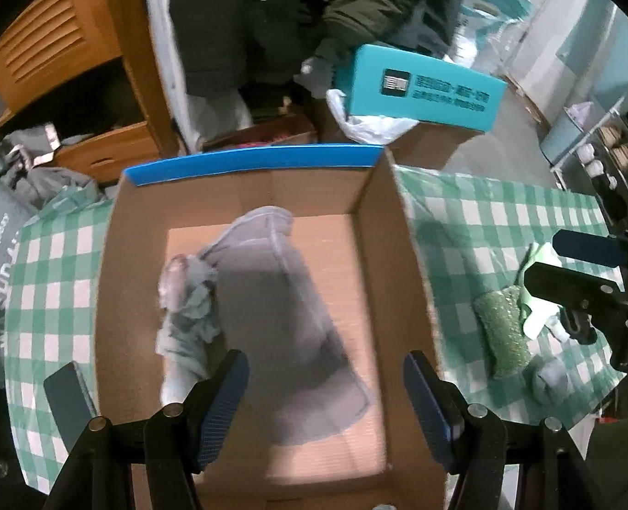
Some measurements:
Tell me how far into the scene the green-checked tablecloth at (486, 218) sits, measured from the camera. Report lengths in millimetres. 341 millimetres.
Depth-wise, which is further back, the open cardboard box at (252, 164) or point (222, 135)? Point (222, 135).
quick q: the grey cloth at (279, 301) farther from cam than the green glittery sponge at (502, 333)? Nope.
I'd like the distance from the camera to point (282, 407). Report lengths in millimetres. 209 millimetres.
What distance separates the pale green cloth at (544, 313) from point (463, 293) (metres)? 0.121 metres.
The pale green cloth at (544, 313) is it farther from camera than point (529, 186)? Nope.
